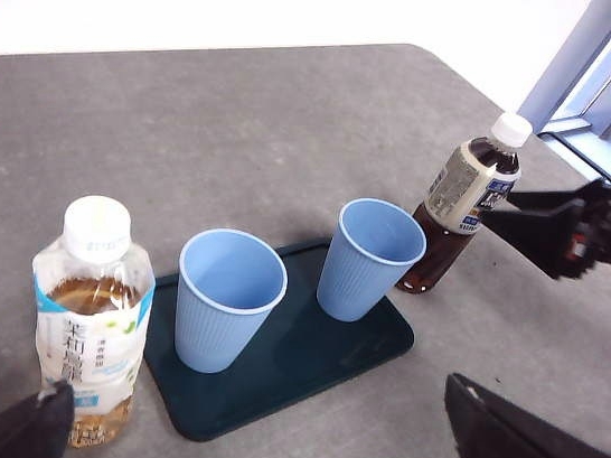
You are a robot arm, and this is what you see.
1. How far away along the pointing direction is the tray at column 303, row 352 from the gripper fingertips, in millimetres? Format: JSON
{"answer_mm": 327}
2. The tray at column 303, row 352 left of the gripper? Format: JSON
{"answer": false}
3. Find the depth of the bottle at column 94, row 282. Use millimetres. Format: JSON
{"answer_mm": 260}
4. Are you pointing at the bottle at column 94, row 282 closely enough that the miss is under 40mm? Format: JSON
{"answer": false}
